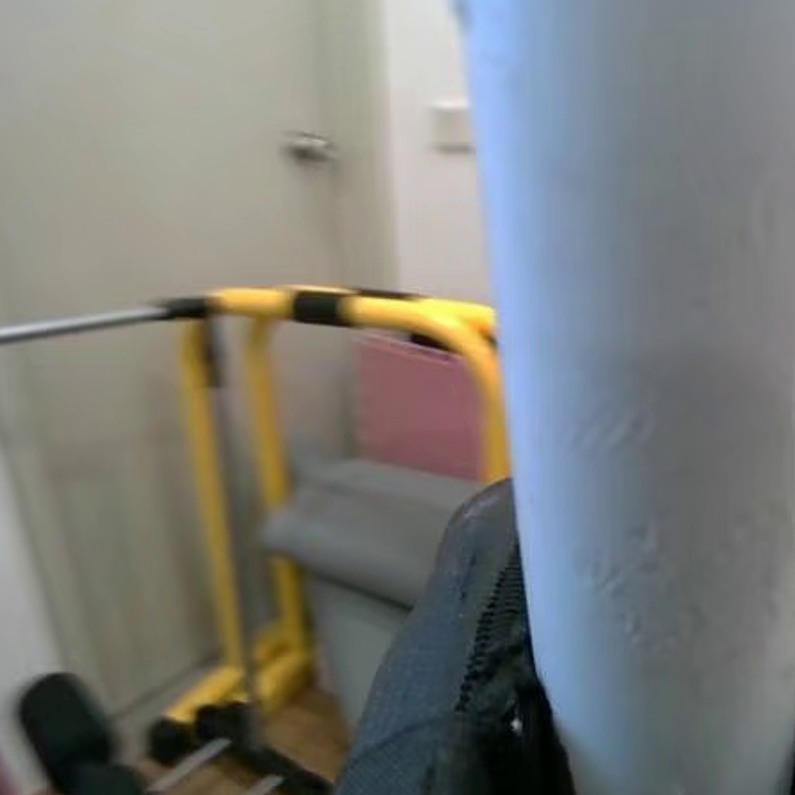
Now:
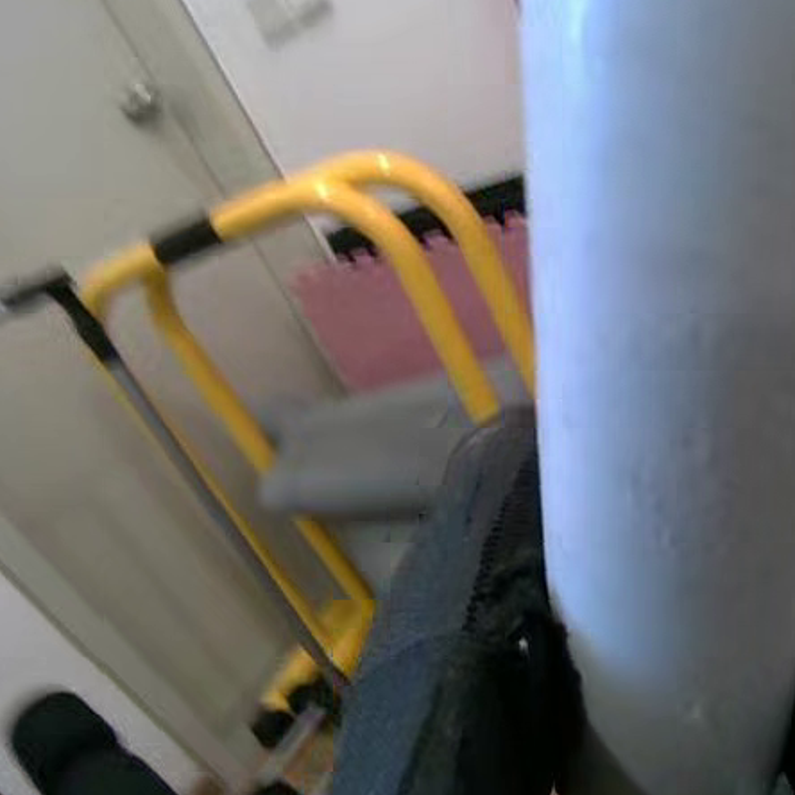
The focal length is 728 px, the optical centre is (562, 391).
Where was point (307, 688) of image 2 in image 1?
[214, 711]
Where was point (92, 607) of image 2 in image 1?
[67, 568]
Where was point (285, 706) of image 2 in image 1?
[186, 723]
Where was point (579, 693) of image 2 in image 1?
on the gripper
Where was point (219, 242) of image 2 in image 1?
[348, 324]
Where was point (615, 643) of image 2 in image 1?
moved
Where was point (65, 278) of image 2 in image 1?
[216, 307]
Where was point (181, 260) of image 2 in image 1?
[307, 321]
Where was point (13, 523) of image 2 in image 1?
[42, 469]
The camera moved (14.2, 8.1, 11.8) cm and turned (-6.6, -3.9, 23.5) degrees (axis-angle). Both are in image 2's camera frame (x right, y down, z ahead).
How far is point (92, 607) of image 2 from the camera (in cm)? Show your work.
In image 1: (67, 568)
Lens distortion: small
Corrected for the turn = (67, 568) rotated by (6.6, 3.9, -23.5) degrees = (236, 637)
Shift in x = 236 - 92 = 144 px
Pixels from centre = 236 - 562 = -326 px
Depth = (focal length * move right - pixels from centre * move ahead) / shift = (728 * 14.2 - (-326) * 11.8) / 144 = (10337.6 - (-3846.8)) / 144 = 14184.4 / 144 = 98.5 cm
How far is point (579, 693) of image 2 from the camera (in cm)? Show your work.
In image 1: it moves with the camera, so can't triangulate
Depth ~ 6.2 cm
